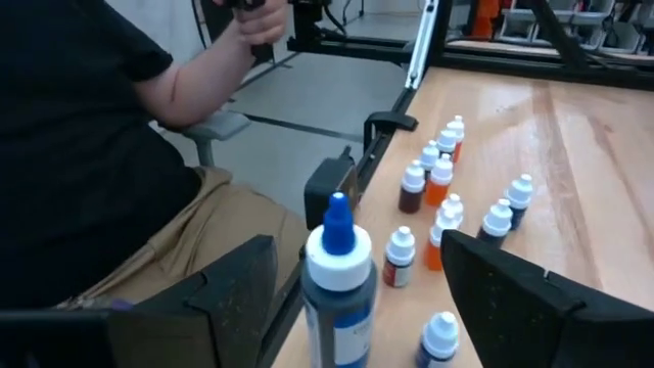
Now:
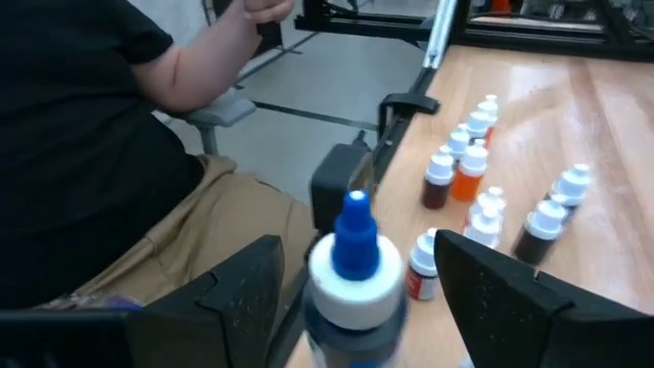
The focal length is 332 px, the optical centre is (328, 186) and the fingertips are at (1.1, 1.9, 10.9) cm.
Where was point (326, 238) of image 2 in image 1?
[317, 229]
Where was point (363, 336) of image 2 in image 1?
[344, 297]
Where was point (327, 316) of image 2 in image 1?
[318, 282]
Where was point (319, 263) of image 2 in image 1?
[312, 244]
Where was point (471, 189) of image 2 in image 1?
[440, 196]
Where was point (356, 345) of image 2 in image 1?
[339, 303]
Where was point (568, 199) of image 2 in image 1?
[516, 203]
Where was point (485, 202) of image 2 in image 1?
[447, 206]
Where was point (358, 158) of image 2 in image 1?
[344, 170]
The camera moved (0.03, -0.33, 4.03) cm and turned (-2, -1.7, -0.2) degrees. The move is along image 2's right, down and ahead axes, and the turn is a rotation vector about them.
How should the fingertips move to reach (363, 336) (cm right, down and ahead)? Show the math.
Match in image 1: (344, 297)
Lens distortion: small
Corrected for the turn = (344, 297) rotated by (2, 1.7, 0.2) degrees = (353, 285)
Parallax in y = 285 − 336 = -51 px
Pixels from centre = 285 − 186 = 99 px
Depth = (focal length × move down − pixels from centre × move ahead) / parallax = (332 × (-0.33) − 99 × 4.03) / (-51) = (-109.56 − 398.97) / (-51) = -508.53 / (-51) = 10.0 cm
Right of the camera = (x − centre x) × depth / focal length = (363 − 328) × 10.0 / 332 = 1.1 cm
Down from the camera = (y − centre y) × depth / focal length = (336 − 186) × 10.0 / 332 = 4.5 cm
Offset = (right, down, depth) − fingertips = (1.1, 4.5, 10.0) − (1.1, 1.9, 10.9) = (0.0, 2.6, -0.9) cm
Between the fingers? no
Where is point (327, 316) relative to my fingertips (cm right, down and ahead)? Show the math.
Match in image 1: (318, 282)
Lens distortion: small
Corrected for the turn = (318, 282) rotated by (2, 1.7, 0.2) degrees = (328, 270)
Parallax in y = 270 − 316 = -46 px
Pixels from centre = 270 − 186 = 84 px
Depth = (focal length × move down − pixels from centre × move ahead) / parallax = (332 × (-0.33) − 84 × 4.03) / (-46) = (-109.56 − 338.52) / (-46) = -448.08 / (-46) = 9.7 cm
Right of the camera = (x − centre x) × depth / focal length = (327 − 328) × 9.7 / 332 = 0.0 cm
Down from the camera = (y − centre y) × depth / focal length = (316 − 186) × 9.7 / 332 = 3.8 cm
Offset = (right, down, depth) − fingertips = (0.0, 3.8, 9.7) − (1.1, 1.9, 10.9) = (-1.1, 1.9, -1.2) cm
Between the fingers? maybe
